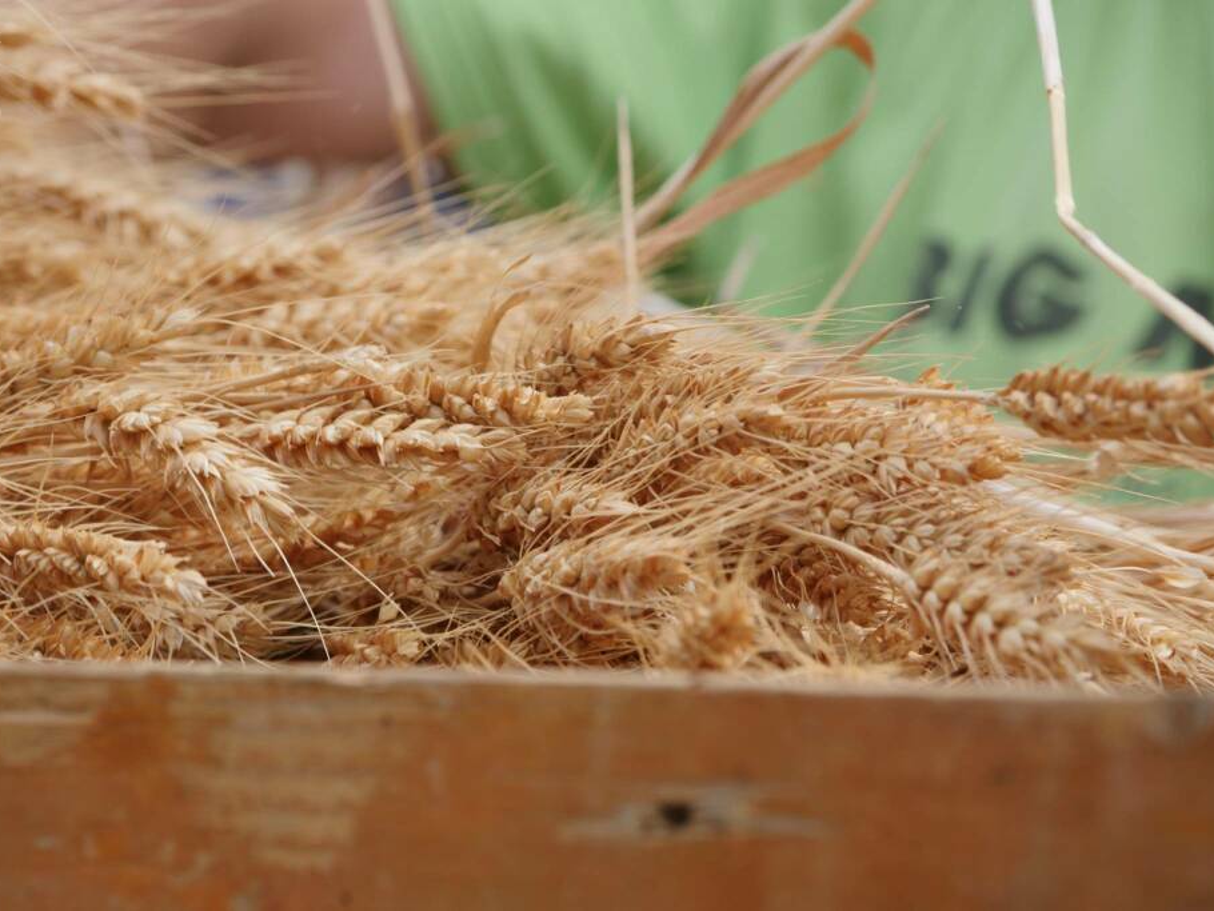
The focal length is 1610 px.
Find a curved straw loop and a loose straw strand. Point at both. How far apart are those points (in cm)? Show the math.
Curved straw loop: pixel (739, 123), depth ≈ 58.4 cm
Loose straw strand: pixel (629, 206), depth ≈ 54.2 cm
Offset across the image ≈ 5.5 cm
Depth offset = 58.4 - 54.2 = 4.2 cm
Straight-line distance = √(offset across the image² + depth offset²) = √(5.5² + 4.2²) = 6.9 cm
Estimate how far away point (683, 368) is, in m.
0.458
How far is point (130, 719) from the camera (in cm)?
38.8
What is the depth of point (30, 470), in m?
0.486
